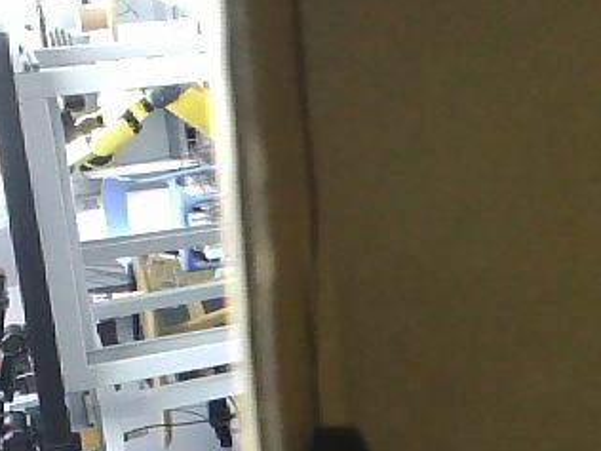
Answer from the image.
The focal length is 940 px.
Is the spot at (x=337, y=444) more in the foreground than the spot at (x=193, y=109)? Write 1 for yes and 0 for no. 1
What's the straight distance from the spot at (x=170, y=316) over to the spot at (x=18, y=69)? Round it. 5 ft
How far would I have to move to get from the spot at (x=337, y=444) to the spot at (x=54, y=332) in a straight line? Round it. 6 ft
Judge whether the spot at (x=18, y=69) lies more than 2 ft away from the camera. Write 1 for yes and 0 for no. 1
